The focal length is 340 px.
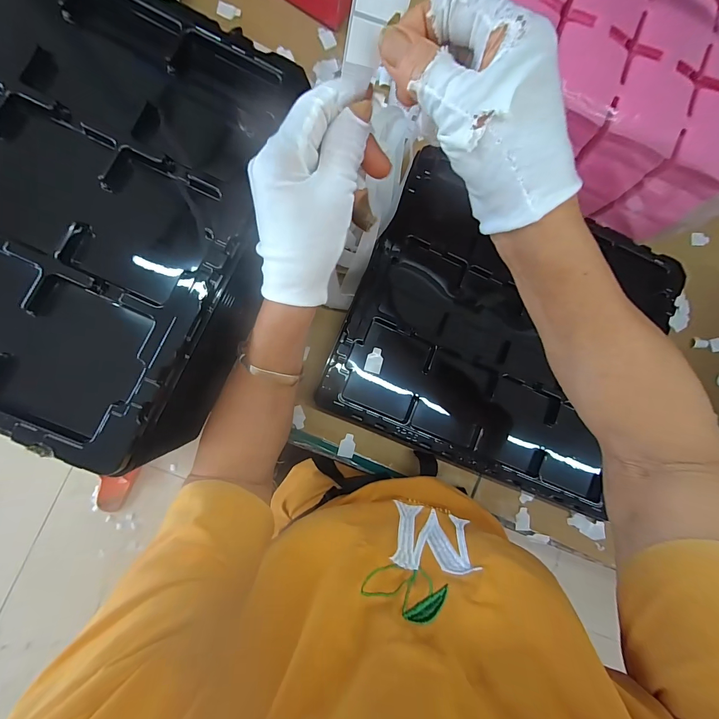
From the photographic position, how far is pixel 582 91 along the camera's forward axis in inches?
12.78

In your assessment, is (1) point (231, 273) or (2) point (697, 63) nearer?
(1) point (231, 273)

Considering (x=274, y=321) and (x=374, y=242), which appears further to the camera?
(x=374, y=242)

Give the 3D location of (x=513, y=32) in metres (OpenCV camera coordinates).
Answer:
(0.068, -0.146, 0.152)

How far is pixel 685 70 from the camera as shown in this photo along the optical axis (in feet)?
1.130

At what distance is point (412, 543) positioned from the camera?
0.904 ft

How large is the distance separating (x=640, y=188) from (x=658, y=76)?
101 millimetres

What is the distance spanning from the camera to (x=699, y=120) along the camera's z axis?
34.0 cm

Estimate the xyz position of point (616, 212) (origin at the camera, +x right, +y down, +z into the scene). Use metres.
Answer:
(0.315, -0.180, 0.421)

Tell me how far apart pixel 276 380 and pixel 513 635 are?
8.98 inches

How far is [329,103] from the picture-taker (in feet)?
0.633

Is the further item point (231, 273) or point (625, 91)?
point (625, 91)

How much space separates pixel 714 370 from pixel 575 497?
0.280m

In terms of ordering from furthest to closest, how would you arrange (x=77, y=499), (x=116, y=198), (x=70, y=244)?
(x=77, y=499), (x=116, y=198), (x=70, y=244)

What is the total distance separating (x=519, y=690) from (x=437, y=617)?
54 millimetres

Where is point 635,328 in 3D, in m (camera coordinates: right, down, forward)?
(0.164, -0.019, 0.204)

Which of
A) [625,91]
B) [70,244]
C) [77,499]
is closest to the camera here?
[70,244]

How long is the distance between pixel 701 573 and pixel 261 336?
292 mm

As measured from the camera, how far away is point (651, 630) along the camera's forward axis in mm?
183

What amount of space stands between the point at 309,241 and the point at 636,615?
0.947 ft

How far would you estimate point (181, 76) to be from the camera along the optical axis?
262 mm

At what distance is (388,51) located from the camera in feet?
0.572

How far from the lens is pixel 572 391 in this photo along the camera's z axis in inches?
9.97
